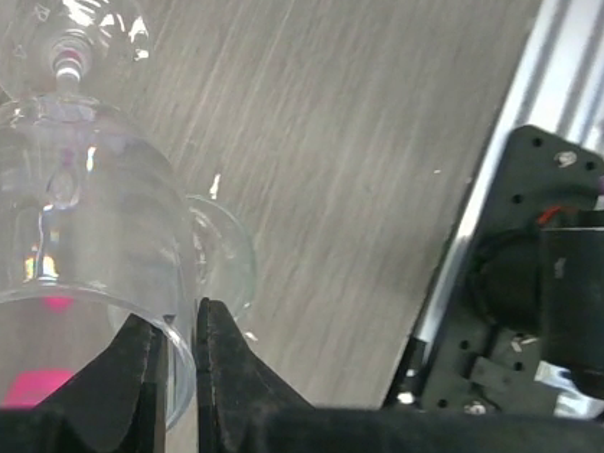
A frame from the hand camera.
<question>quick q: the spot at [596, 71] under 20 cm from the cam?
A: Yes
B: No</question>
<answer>B</answer>
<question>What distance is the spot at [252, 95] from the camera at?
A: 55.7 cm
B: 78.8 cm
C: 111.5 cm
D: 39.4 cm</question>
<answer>D</answer>
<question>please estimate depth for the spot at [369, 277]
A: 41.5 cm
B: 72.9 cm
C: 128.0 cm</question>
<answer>A</answer>
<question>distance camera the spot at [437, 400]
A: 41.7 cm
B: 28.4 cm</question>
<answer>A</answer>
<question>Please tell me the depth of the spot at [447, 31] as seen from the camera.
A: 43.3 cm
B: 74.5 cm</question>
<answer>A</answer>
